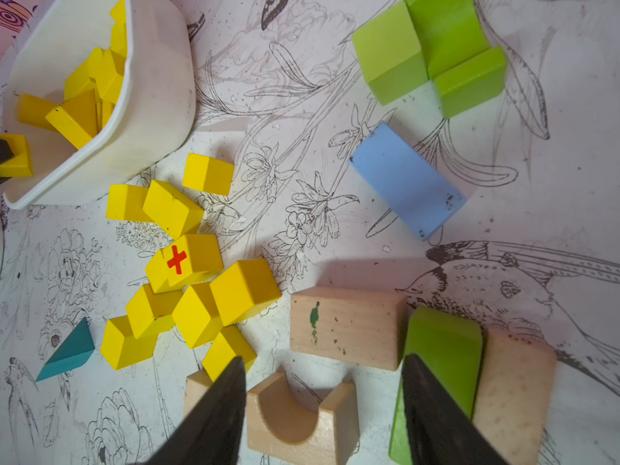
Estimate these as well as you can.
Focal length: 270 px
From the gripper's fingertips, which is farther away: the yellow cube @ (245, 288) or the red cross? red cross
Going by the image alone, is the white tub @ (150, 124) on the right or the left of the yellow cube @ (245, 288)? left
To put the white tub @ (150, 124) at the red cross, which way in the frame must it move? Answer with up or down. down
Would going 30 cm forward leave the gripper's fingertips short of the white tub @ (150, 124)? nope
